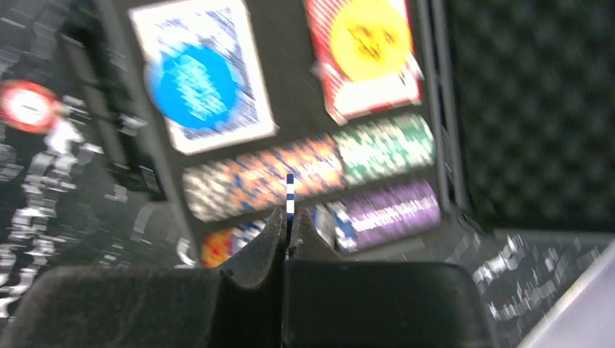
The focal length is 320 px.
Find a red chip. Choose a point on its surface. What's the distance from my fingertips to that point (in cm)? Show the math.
Where the fingertips would meet: pixel (291, 214), depth ≈ 14.9 cm
Red chip: pixel (28, 101), depth ≈ 24.5 cm
Ahead = object depth - fingertip depth = 24.5 - 14.9 = 9.6 cm
Right of the fingertips ≈ -21.2 cm
Down from the fingertips ≈ -7.7 cm
Total distance = sqrt(ahead^2 + right^2 + down^2) = sqrt(9.6^2 + (-21.2)^2 + (-7.7)^2) = 24.5 cm
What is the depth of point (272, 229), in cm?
11.2
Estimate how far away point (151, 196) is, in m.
0.24
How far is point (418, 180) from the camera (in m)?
0.25
